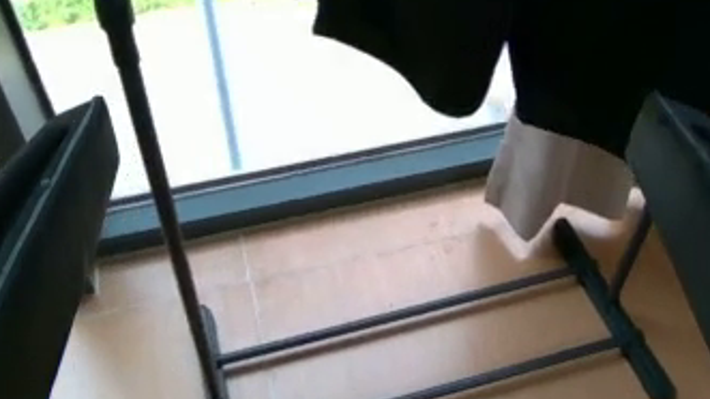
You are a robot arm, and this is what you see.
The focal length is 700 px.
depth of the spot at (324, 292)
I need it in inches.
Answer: The camera is 55.0 in from the spot at (324, 292).
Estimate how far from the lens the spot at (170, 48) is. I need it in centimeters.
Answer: About 133.4 cm.
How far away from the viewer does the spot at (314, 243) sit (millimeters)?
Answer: Looks like 1481 mm.
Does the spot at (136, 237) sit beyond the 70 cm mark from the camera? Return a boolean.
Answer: True
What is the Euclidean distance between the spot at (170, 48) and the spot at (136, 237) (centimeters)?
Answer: About 40.3 cm.
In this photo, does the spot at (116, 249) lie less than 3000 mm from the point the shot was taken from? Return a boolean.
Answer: True
